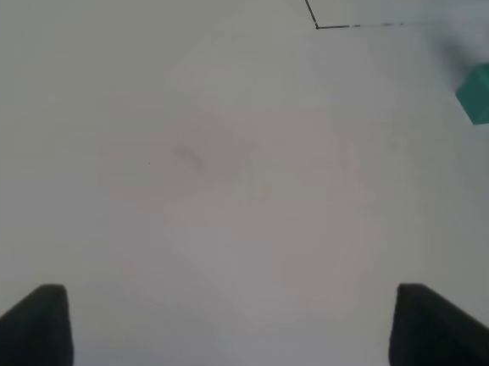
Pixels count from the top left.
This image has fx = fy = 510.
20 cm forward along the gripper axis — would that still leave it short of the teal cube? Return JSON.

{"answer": true}

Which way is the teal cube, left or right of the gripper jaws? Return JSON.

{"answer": "right"}

